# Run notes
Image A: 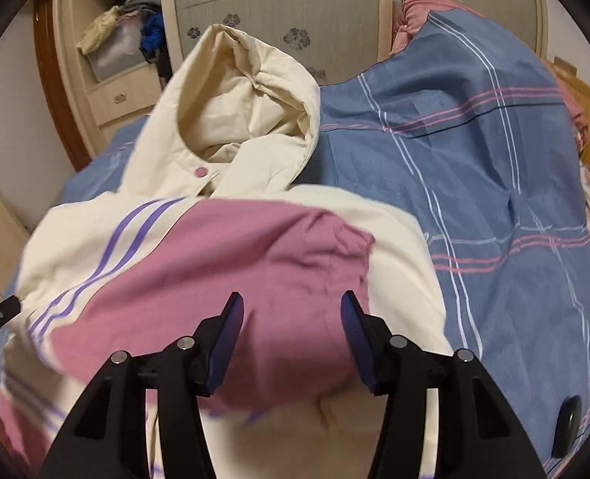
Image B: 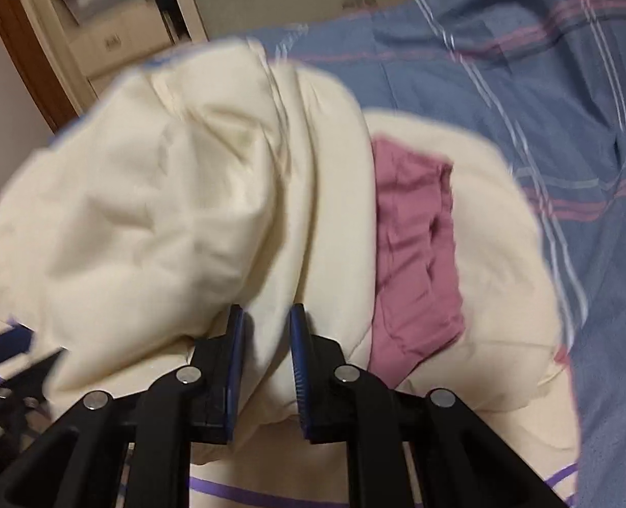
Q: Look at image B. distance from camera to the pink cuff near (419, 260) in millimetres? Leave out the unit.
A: 132
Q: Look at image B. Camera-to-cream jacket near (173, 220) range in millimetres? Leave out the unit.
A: 102
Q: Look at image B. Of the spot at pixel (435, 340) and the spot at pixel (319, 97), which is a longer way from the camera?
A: spot at pixel (319, 97)
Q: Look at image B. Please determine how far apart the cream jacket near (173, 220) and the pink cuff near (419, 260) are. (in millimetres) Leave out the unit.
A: 101
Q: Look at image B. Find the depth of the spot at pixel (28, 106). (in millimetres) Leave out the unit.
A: 1237
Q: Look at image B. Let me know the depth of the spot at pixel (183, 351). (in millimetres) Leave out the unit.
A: 99
